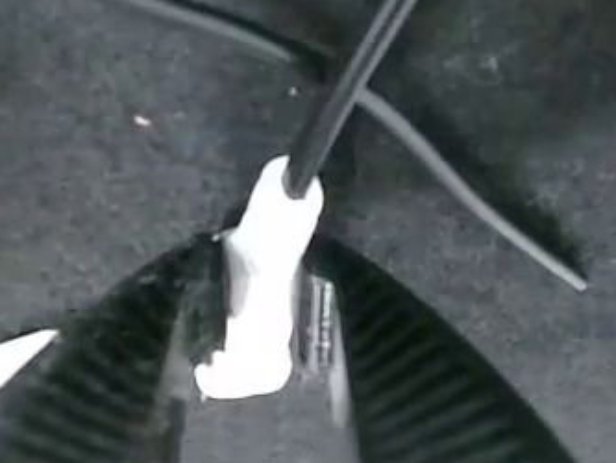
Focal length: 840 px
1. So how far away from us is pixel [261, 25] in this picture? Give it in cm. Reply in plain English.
Roughly 11 centimetres from the viewpoint.
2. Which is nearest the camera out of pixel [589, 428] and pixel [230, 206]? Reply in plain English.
It looks like pixel [230, 206] is nearer.
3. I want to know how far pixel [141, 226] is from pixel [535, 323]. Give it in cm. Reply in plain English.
Close to 8 centimetres.
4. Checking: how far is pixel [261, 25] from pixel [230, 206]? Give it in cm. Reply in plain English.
Best guess: 4 centimetres.
